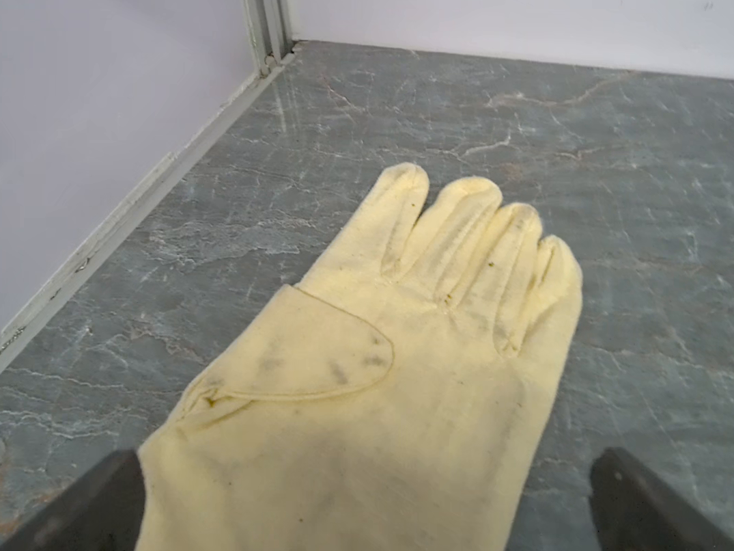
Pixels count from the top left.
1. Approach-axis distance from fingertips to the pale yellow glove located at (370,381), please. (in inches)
To be level with the pale yellow glove located at (370,381), the gripper must still advance 3.5 in.
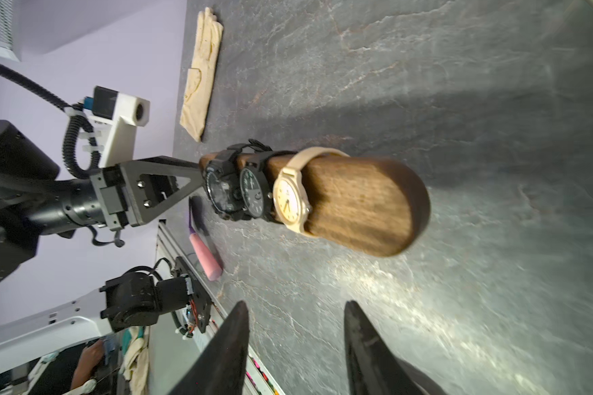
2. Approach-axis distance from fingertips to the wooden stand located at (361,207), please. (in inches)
To be level with the wooden stand located at (361,207), the gripper must still advance 1.6 in.
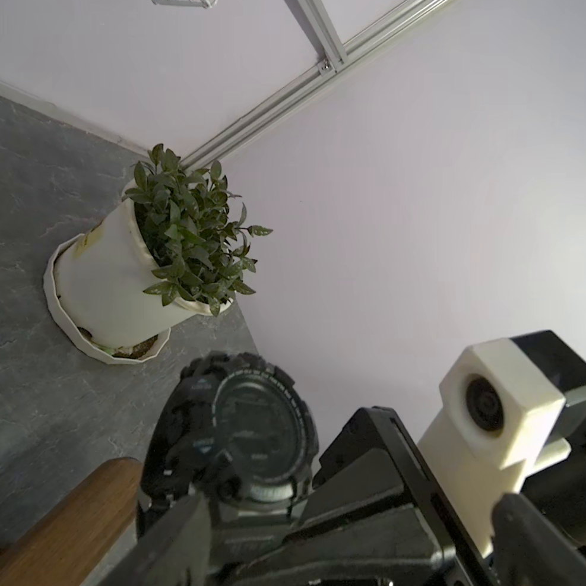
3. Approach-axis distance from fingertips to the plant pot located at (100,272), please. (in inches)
To be level with the plant pot located at (100,272), the gripper must still advance 12.5 in.
